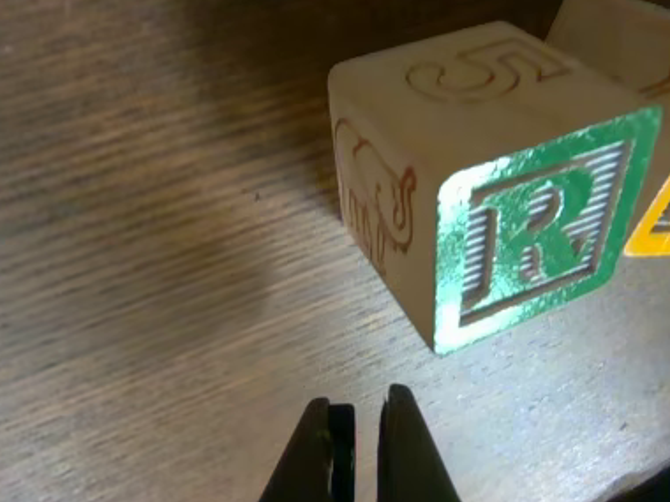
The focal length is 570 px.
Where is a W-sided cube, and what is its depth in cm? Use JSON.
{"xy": [494, 141], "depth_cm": 6.2}
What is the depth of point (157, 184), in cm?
7.9
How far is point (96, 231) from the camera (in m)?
0.080
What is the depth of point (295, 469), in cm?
7.3
